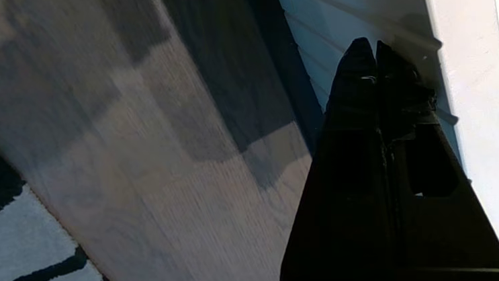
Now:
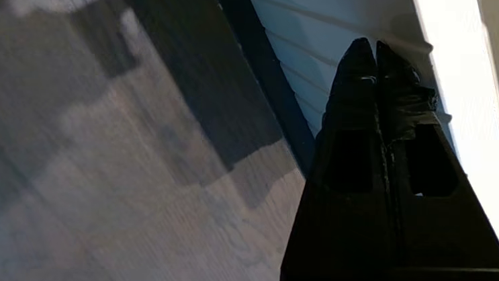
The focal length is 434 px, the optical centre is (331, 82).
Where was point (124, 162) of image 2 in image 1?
[179, 114]
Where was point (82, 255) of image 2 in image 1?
[134, 198]
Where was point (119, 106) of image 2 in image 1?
[179, 59]
